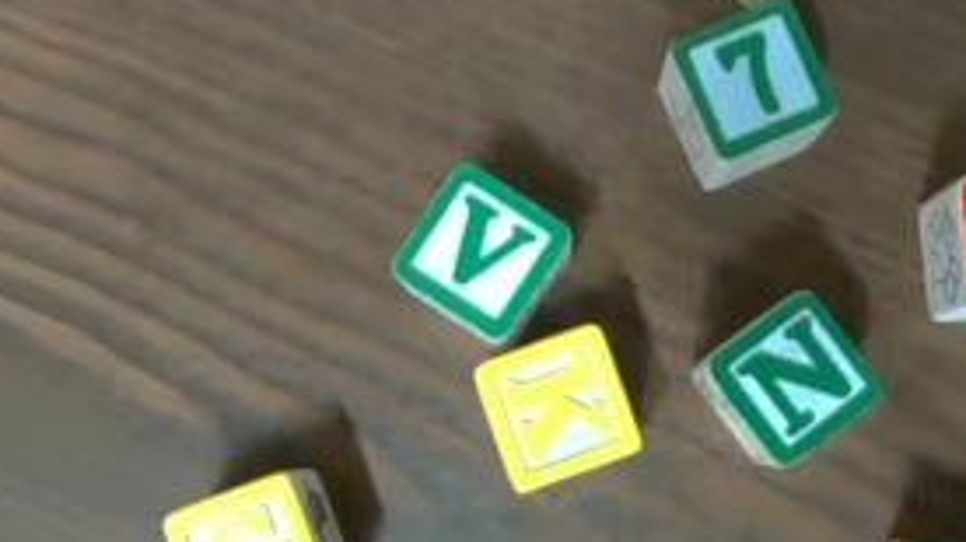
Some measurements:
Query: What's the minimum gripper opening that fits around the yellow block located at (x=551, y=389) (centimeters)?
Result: approximately 2.9 cm
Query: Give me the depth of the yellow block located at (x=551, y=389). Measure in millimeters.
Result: approximately 251 mm
